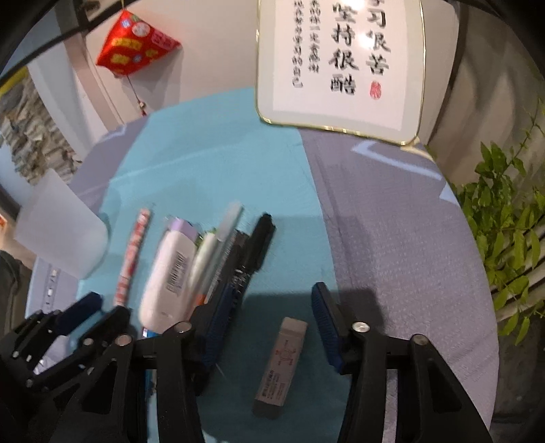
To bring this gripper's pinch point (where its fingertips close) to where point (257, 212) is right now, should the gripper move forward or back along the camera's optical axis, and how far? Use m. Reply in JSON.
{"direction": "forward", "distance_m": 0.035}

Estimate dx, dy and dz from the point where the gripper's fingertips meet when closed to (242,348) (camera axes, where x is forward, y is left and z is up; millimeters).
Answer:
(-14, 19, -35)

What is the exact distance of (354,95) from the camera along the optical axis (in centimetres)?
17.6

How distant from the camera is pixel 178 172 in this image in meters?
0.203

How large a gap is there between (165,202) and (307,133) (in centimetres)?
16.7

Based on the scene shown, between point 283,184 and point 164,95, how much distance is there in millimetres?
547

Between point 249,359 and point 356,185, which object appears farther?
point 356,185

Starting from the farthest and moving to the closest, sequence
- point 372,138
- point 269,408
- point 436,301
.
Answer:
1. point 372,138
2. point 436,301
3. point 269,408

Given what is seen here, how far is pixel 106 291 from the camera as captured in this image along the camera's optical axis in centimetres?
14.1

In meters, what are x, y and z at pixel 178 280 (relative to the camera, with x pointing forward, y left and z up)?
(0.121, 0.058, -0.030)

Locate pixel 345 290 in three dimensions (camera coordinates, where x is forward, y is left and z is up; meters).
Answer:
(0.127, -0.049, -0.037)

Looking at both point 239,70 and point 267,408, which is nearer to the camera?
point 267,408

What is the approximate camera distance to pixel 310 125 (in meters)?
0.212

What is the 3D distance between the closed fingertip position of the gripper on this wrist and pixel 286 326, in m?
0.025

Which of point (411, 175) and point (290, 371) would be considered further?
point (411, 175)

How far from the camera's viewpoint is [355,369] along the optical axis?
0.204 ft

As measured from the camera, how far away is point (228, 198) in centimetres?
17.6

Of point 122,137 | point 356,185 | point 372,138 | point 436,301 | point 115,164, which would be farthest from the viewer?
point 122,137

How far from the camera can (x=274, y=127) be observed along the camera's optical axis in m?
0.224

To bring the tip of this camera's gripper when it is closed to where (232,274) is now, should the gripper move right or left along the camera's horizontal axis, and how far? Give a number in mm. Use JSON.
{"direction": "left", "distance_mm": 26}

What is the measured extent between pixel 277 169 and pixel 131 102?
60.7 centimetres

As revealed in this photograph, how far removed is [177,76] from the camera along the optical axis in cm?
40.6

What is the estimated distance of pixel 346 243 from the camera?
14.3cm

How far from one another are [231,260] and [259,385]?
0.083 meters

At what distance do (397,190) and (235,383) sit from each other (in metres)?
0.197

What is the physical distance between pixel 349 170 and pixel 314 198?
4.8 cm

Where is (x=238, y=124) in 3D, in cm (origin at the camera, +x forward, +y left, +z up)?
(23.7, 4.1, 13.6)
